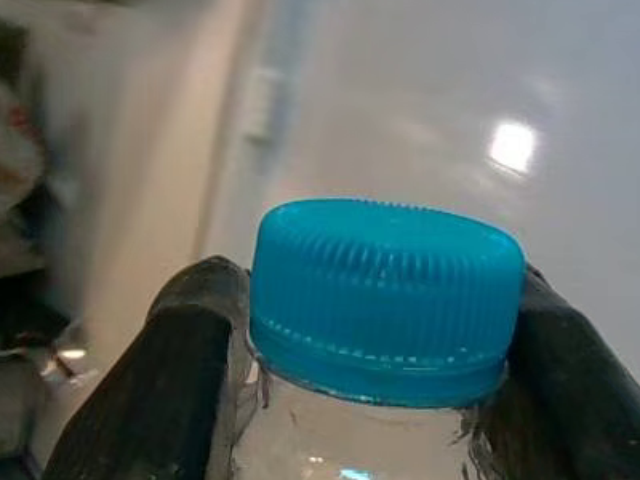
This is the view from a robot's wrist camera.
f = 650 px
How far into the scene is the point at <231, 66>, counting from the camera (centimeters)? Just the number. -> 36.1
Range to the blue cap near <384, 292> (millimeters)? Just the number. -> 64
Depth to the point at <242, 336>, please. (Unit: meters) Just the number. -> 0.072
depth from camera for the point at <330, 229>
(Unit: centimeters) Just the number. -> 6.9
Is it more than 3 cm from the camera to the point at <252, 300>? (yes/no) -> Yes
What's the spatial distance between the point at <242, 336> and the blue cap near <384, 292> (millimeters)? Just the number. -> 18
